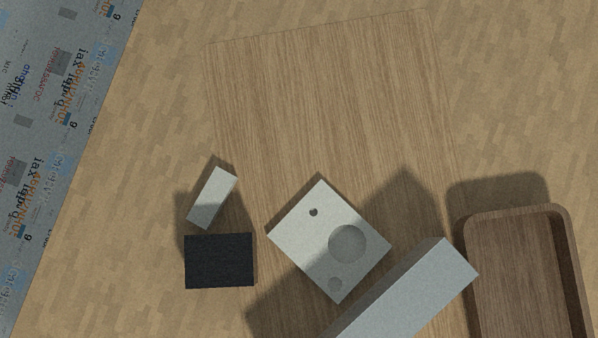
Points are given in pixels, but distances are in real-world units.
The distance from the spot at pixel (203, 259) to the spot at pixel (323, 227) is 15cm.
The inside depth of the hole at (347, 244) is 1cm.
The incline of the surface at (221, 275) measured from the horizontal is 0 degrees.
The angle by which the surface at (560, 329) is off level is 0 degrees.
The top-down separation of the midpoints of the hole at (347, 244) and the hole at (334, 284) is 5cm.
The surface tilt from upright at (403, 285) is 90 degrees.
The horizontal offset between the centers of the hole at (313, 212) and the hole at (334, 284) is 9cm.
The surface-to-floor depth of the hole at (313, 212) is 1cm.
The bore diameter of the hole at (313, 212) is 1cm.
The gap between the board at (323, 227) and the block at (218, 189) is 7cm.
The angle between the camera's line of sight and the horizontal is 83 degrees.
